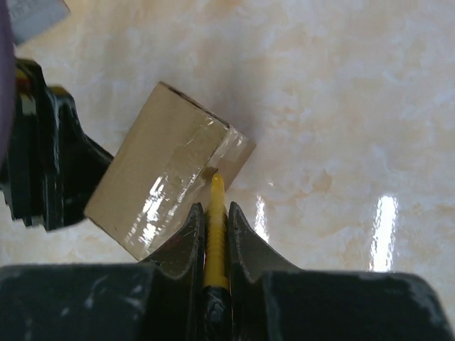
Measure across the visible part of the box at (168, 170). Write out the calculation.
Physical size ~ 10.6 cm
Edges: (120, 243), (208, 112)
Apparent size = sqrt((208 - 120)**2 + (243 - 112)**2) = 158 px
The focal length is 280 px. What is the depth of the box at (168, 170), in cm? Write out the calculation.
Depth = focal length * physical size / apparent size = 280 * 10.6 / 158 = 18.8 cm
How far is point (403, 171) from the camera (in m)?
0.236
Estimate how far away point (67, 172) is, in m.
0.187
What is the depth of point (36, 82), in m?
0.168
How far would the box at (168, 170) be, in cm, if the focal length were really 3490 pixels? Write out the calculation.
Depth = focal length * physical size / apparent size = 3490 * 10.6 / 158 = 234.1 cm
